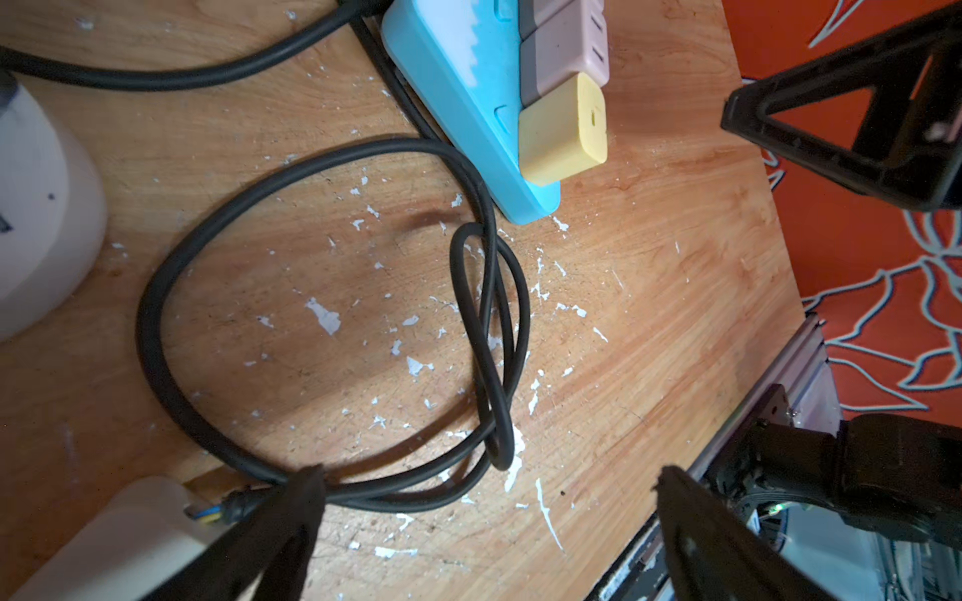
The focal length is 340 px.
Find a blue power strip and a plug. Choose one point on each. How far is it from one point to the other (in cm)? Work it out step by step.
Blue power strip: pixel (452, 42), depth ≈ 17.1 cm
Plug: pixel (566, 48), depth ≈ 18.1 cm
Gap in the image plane ≈ 6.0 cm
Depth gap = 18.1 − 17.1 = 1.0 cm
Straight-line distance = √(gap in the image plane² + depth gap²) = √(6.0² + 1.0²) = 6.1 cm
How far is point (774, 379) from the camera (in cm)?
43.3
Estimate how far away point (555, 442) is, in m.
0.235
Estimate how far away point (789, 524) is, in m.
0.389
